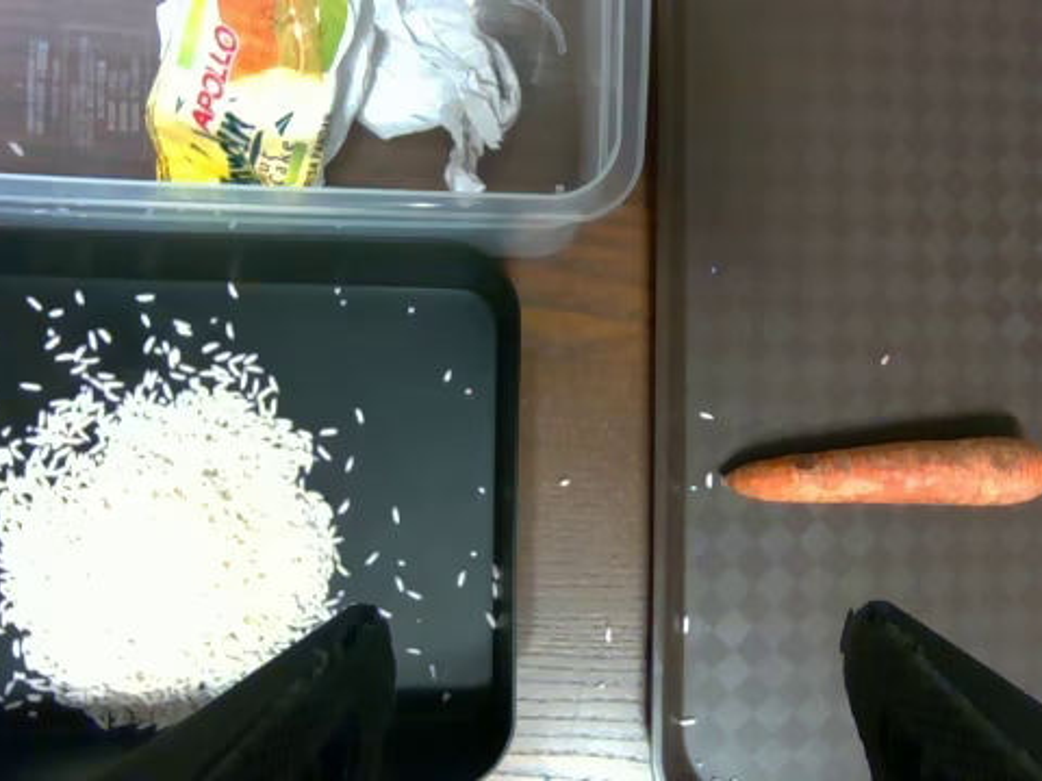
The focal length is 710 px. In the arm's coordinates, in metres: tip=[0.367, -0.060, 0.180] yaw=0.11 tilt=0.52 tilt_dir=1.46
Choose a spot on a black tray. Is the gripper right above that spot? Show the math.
Black tray: pixel (363, 354)
Going straight down, the gripper lands at: (551, 499)
Offset right in the image ≈ -0.073 m
Offset up in the image ≈ 0.055 m
Image right, in the arm's axes = (cos(yaw), sin(yaw)) = (cos(0.11), sin(0.11)) = (0.994, 0.110)
Image up, in the arm's axes = (-sin(yaw), cos(yaw)) = (-0.110, 0.994)
Move = offset right × image right + offset up × image up = -0.073 × (0.994, 0.110) + 0.055 × (-0.110, 0.994) = (-0.079, 0.047) m
Target = tip + move = (0.367, -0.060) + (-0.079, 0.047) = (0.288, -0.013) m
Distance to move = √((-0.079)² + 0.047²) = 0.092 m
Lined up (within 0.02 m)? 0.092 ≥ 0.02, so no
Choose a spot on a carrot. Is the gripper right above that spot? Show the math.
Carrot: pixel (971, 474)
Going straight down, the gripper lands at: (551, 499)
Offset right in the image ≈ 0.159 m
Offset up in the image ≈ 0.012 m
Image right, in the arm's axes = (cos(yaw), sin(yaw)) = (cos(0.11), sin(0.11)) = (0.994, 0.110)
Image up, in the arm's axes = (-sin(yaw), cos(yaw)) = (-0.110, 0.994)
Move = offset right × image right + offset up × image up = 0.159 × (0.994, 0.110) + 0.012 × (-0.110, 0.994) = (0.157, 0.029) m
Target = tip + move = (0.367, -0.060) + (0.157, 0.029) = (0.524, -0.031) m
Distance to move = √(0.157² + 0.029²) = 0.160 m
Lined up (within 0.02 m)? 0.160 ≥ 0.02, so no
